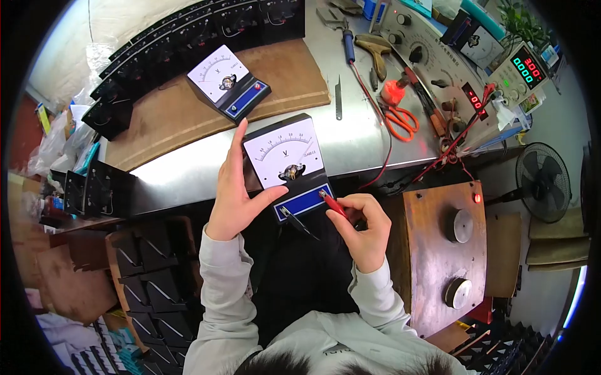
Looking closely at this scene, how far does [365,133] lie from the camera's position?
1.071 ft

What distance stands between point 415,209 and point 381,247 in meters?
0.235

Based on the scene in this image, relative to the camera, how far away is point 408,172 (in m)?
0.516

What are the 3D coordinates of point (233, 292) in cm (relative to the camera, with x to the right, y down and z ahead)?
(-11.4, 16.7, 26.6)

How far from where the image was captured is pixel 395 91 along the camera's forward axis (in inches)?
12.23

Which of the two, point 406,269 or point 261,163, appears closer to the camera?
point 261,163

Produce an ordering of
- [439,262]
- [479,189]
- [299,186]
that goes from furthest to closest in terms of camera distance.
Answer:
[479,189], [439,262], [299,186]

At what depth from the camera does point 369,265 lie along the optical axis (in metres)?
0.256

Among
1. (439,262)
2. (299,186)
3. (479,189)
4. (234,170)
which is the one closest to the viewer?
(234,170)

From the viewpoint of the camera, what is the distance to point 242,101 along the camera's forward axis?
310 mm

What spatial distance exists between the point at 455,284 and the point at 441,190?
28.6cm

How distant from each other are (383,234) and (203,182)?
0.299 m

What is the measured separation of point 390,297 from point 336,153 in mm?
277

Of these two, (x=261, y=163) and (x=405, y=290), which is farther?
(x=405, y=290)

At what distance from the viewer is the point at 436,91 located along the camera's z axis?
1.054ft

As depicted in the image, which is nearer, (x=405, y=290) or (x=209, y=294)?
(x=209, y=294)

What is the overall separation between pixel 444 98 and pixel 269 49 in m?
0.423

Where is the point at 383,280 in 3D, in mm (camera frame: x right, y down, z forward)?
(131, 146, 267)

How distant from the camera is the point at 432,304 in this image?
1.221 ft

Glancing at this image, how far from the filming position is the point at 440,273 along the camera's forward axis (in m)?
0.390

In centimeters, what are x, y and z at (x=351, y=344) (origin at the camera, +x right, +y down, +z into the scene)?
(7.7, 24.3, 22.3)

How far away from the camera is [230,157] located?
0.235 m

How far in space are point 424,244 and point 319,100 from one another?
16.57 inches
